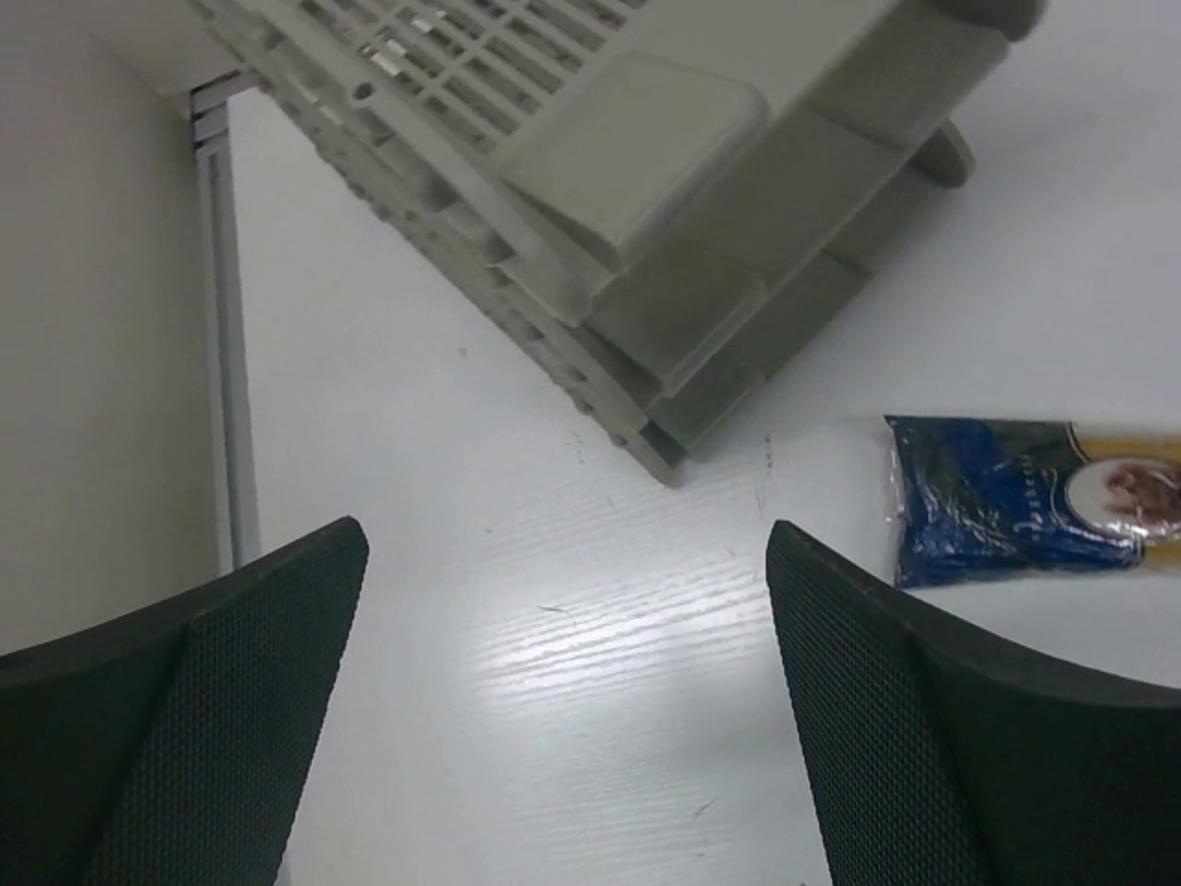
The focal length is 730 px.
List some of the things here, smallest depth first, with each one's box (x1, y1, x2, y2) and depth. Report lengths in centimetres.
- gray plastic dish rack: [188, 0, 1043, 482]; 19.3 cm
- blue snack packet: [886, 417, 1181, 589]; 33.3 cm

